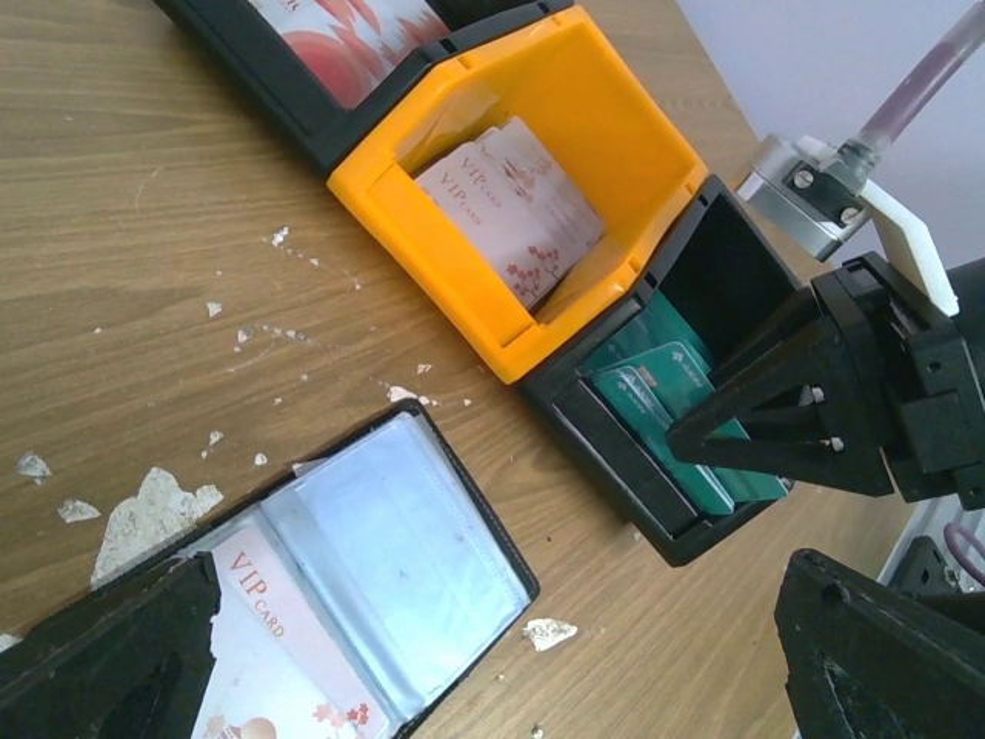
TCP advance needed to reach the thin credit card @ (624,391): 0.172 m
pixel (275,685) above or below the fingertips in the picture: below
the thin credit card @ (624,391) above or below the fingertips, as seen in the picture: above
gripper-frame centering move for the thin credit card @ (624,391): right: 0.059 m, then down: 0.052 m
